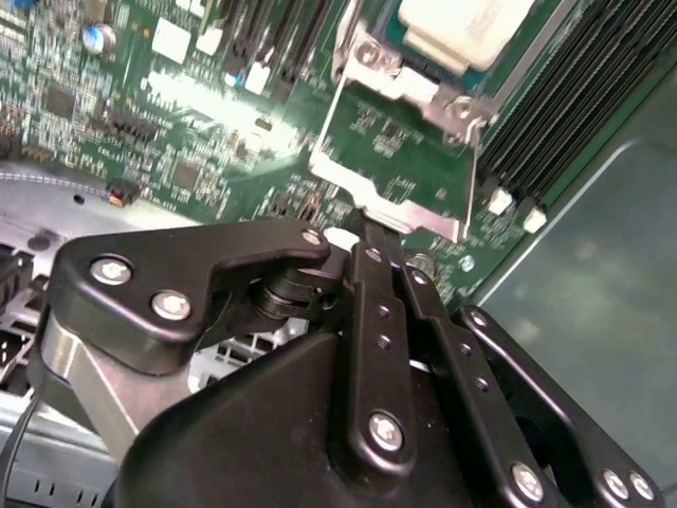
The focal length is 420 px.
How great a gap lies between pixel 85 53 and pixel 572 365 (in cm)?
22.9

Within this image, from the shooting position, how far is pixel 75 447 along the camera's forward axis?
176 mm

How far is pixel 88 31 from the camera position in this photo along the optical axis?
0.16 m

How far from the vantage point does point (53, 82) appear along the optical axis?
0.17 metres

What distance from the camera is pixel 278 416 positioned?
6.6 centimetres

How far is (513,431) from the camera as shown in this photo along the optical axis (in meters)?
0.08

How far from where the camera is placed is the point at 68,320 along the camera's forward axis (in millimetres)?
70

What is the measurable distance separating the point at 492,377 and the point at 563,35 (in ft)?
0.47

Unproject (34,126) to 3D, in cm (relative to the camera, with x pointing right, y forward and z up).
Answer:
(-13.4, 18.3, 5.5)

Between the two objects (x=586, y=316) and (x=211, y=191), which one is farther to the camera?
(x=211, y=191)

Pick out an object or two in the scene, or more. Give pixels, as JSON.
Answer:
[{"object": "cpu cover", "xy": [422, 217]}]

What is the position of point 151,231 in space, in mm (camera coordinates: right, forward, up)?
(-39, 87, 4)

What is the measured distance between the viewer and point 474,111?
0.571 ft

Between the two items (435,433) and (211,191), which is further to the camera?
(211,191)

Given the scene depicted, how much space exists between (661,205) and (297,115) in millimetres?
146

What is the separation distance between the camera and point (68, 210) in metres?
0.22

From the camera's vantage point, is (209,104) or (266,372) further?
(209,104)

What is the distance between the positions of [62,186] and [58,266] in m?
0.18
